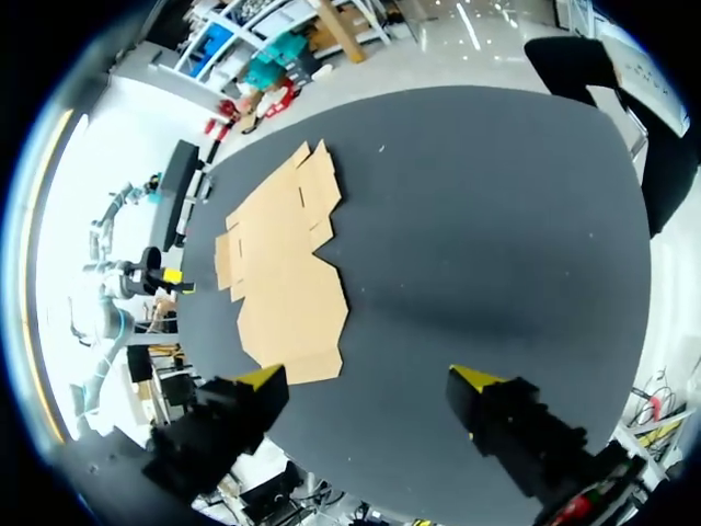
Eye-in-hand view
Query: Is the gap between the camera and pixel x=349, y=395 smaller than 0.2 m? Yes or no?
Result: No.
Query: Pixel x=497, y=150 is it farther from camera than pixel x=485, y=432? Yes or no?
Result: Yes.
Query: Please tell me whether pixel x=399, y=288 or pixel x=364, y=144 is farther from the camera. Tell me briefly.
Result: Pixel x=364, y=144 is the more distant one.
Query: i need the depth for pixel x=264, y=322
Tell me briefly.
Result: 0.376 m.
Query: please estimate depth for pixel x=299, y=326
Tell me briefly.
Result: Estimated at 0.334 m.
